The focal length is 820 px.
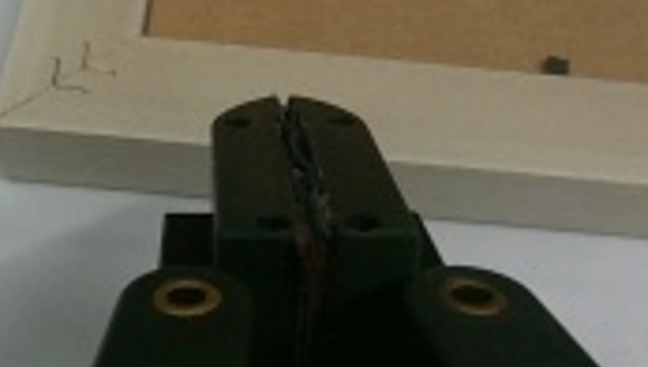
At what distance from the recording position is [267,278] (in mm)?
79

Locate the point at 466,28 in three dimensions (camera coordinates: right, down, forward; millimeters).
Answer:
(29, -33, 174)

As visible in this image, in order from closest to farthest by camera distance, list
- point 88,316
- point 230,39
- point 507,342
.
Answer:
point 507,342 → point 88,316 → point 230,39

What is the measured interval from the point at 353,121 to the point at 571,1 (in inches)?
3.90

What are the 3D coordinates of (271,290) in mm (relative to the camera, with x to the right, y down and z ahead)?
(-5, 10, 79)

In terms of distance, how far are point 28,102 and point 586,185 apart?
9.9cm

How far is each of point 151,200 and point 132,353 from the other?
90 mm

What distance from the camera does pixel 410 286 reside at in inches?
3.03

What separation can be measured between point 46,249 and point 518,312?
0.10 m

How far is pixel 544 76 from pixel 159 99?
2.82 inches

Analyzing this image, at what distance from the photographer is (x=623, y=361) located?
5.97 inches

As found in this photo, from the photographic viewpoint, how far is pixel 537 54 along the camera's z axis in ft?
0.57

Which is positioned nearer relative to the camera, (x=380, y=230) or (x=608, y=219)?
(x=380, y=230)

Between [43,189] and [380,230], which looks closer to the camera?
[380,230]

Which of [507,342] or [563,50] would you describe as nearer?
[507,342]

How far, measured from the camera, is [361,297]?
80mm

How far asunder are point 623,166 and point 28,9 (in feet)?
0.37

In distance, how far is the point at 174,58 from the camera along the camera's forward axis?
14.8cm

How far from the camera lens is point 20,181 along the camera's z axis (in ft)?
0.49

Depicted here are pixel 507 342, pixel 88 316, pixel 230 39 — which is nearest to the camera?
pixel 507 342

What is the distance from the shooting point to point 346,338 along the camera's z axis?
8.1cm

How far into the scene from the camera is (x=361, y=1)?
17.4 centimetres

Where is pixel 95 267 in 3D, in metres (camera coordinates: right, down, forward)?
(-0.041, 0.015, 0.143)
